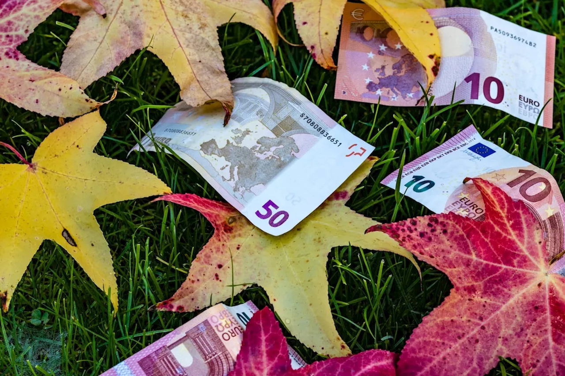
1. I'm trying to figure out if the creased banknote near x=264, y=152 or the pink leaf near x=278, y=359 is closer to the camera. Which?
the pink leaf
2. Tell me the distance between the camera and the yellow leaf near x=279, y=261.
18.0 inches
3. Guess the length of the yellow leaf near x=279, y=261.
5.5 inches
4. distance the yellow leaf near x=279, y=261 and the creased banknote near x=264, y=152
3.1 inches
